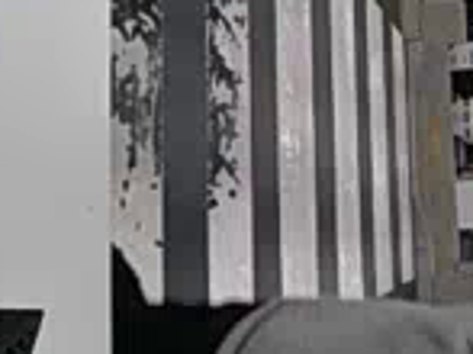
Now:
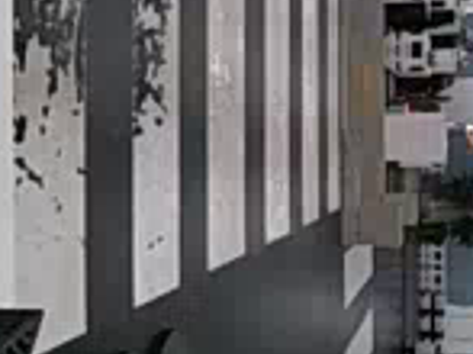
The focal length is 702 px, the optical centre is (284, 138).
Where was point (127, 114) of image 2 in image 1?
[202, 187]
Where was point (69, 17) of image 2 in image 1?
[147, 95]
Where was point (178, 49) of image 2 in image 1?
[250, 122]
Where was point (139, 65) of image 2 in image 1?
[213, 139]
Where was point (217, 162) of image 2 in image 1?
[289, 233]
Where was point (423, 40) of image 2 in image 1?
out of view
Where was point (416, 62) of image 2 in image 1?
out of view
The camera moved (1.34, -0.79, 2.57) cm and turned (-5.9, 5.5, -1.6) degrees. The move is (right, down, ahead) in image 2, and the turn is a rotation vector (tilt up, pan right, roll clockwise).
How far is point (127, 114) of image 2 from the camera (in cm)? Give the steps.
Same point in image 1: (202, 187)
Lens distortion: small
Without the rotation = (202, 187) rotated by (5.9, -5.5, 1.6) degrees = (133, 111)
Shift in x = 133 - 127 = 6 px, too small to triangulate
Estimated depth ≈ 246.5 cm
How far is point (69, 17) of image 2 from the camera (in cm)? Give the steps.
Same point in image 1: (147, 95)
Lens distortion: small
Without the rotation = (147, 95) rotated by (5.9, -5.5, 1.6) degrees = (76, 15)
Shift in x = 76 - 69 = 7 px, too small to triangulate
Estimated depth ≈ 211.4 cm
